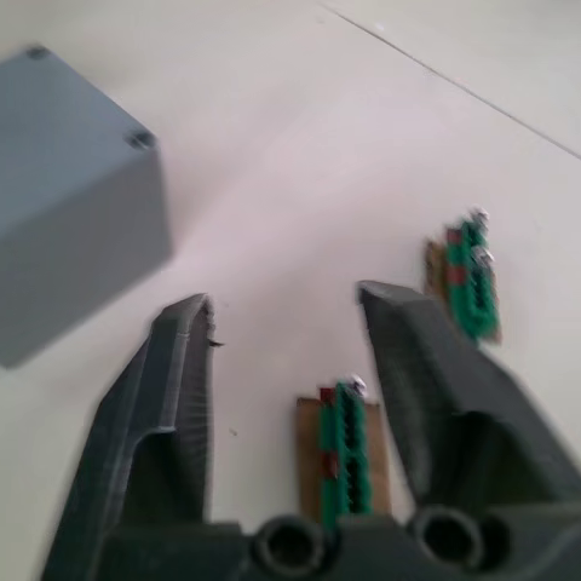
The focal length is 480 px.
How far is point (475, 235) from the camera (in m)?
0.173
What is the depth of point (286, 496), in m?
0.140
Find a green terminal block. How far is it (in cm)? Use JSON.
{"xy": [347, 493], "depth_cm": 12.3}
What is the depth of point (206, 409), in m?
0.080
